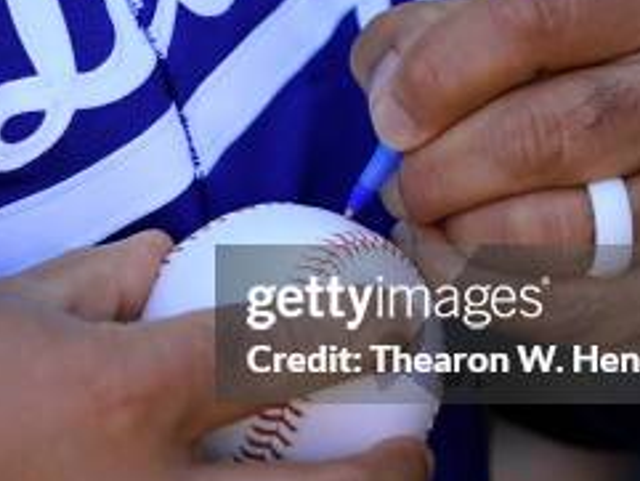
**Estimate the baseball's real width, not how big it looks in the image. Use a full sentence.**
To grasp the baseball, the gripper must open about 64mm.

